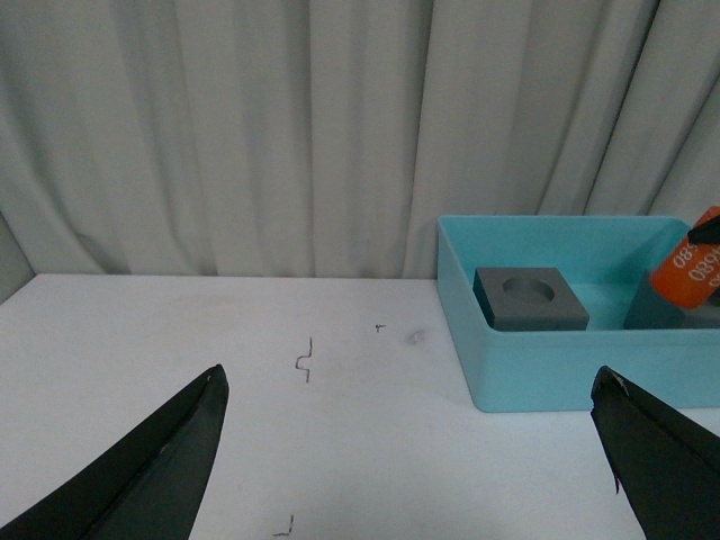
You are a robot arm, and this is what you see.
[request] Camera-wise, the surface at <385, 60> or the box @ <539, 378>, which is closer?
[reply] the box @ <539, 378>
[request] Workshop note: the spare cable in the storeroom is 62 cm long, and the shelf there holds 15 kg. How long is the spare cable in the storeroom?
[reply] The spare cable is 62 cm long.
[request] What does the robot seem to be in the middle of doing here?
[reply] It seems to be part of a task of placing or picking objects in a blue bin, though the exact step isn't clear.
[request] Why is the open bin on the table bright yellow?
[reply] It isn't yellow; it's light blue.
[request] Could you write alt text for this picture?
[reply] Two dark gripper fingers reach over a white table with a light blue bin holding dark grey blocks and an orange-red cylinder, in front of a pale curtain.
